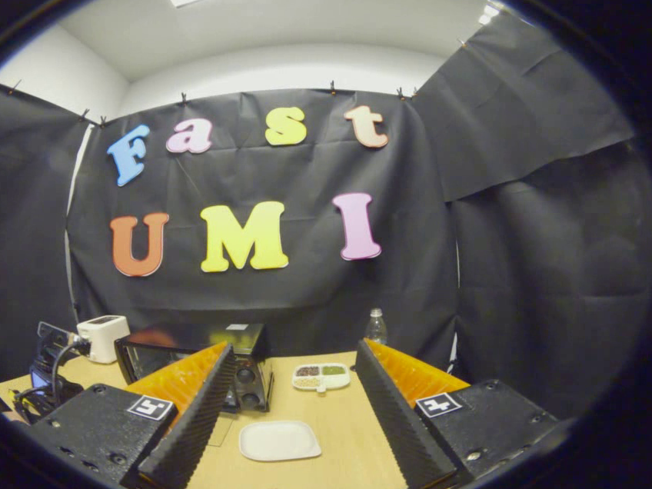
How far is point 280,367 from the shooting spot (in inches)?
27.57

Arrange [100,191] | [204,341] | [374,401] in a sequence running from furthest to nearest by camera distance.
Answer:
[100,191] > [204,341] > [374,401]

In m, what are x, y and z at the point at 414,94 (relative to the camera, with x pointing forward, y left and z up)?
(1.113, -0.560, 0.979)

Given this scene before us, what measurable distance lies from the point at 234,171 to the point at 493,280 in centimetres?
118.3

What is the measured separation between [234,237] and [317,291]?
41.7 cm

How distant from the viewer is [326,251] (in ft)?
3.188

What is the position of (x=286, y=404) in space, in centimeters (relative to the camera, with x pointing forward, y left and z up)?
(47.8, 8.0, -44.4)

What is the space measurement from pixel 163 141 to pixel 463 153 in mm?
1400

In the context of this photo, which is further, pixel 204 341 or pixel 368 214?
pixel 368 214

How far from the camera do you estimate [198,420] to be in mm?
63

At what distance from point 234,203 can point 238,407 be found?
2.787 feet

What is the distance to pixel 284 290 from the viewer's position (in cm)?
93.4

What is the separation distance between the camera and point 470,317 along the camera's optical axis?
88.5 centimetres

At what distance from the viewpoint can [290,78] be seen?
110.5cm

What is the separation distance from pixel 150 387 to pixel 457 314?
3.867 feet

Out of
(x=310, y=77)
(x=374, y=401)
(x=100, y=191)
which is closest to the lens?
(x=374, y=401)

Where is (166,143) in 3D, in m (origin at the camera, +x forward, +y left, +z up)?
(0.916, 0.753, 0.573)

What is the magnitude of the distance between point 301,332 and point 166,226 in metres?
0.765

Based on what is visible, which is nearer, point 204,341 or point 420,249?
point 204,341

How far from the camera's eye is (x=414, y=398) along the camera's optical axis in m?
0.080

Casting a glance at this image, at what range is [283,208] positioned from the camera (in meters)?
0.992

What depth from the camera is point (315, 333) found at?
92.7 cm

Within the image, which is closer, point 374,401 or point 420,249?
point 374,401
